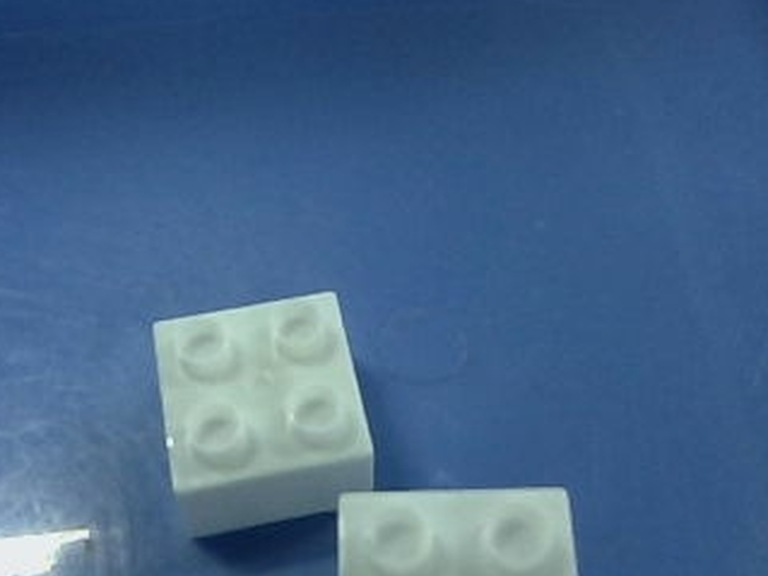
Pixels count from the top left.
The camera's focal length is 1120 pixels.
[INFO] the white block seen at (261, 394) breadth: 3 cm
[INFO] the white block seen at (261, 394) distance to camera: 18 cm
